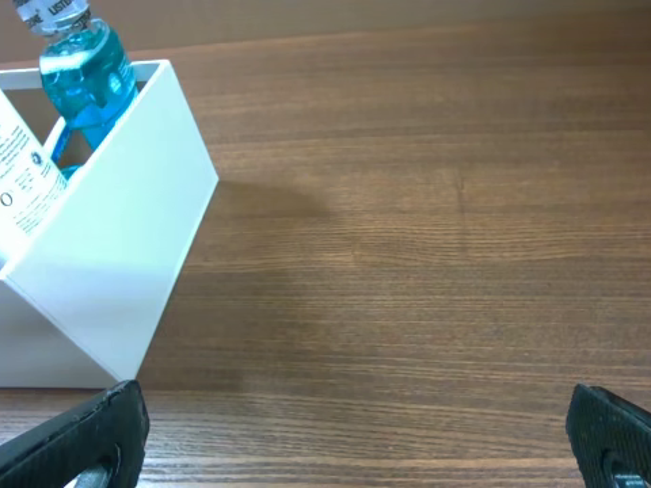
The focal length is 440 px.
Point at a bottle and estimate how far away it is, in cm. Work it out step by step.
Location: (88, 75)
Endpoints: (43, 79), (121, 46)
Apparent span = √((121 - 43)² + (79 - 46)²) = 85 px
Actual span ≈ 4.6 cm
Distance from the camera = focal length · actual span / apparent span = 440 · 4.6 / 85 = 23.8 cm
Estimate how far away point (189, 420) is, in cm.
22.8
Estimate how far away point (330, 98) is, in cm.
44.4
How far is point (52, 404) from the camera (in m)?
0.240
